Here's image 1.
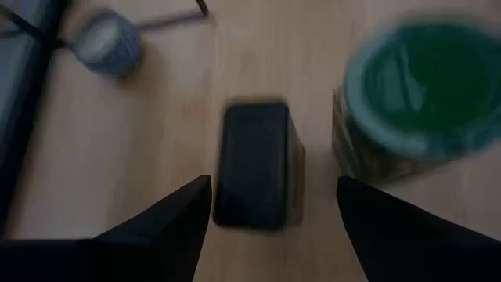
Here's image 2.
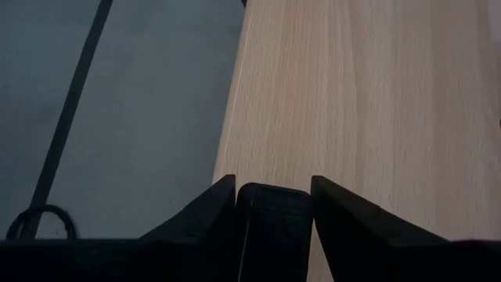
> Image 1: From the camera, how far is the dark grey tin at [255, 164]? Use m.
Around 0.099 m
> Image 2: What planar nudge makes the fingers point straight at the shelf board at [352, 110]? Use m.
0.061 m to the right, 0.016 m up
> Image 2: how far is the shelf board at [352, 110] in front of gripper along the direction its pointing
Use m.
Around 0.081 m
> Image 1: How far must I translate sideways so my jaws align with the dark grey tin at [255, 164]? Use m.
0.009 m to the left
